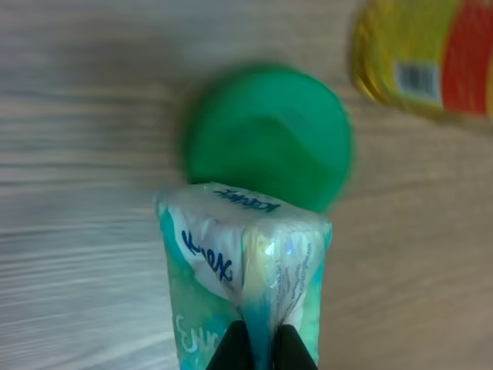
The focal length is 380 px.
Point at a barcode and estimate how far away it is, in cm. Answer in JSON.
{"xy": [417, 76], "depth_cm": 16.3}
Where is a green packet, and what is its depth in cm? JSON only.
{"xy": [248, 242], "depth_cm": 8.7}
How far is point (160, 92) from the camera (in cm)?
19.3
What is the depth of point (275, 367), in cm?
7.8
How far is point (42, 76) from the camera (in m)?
0.173
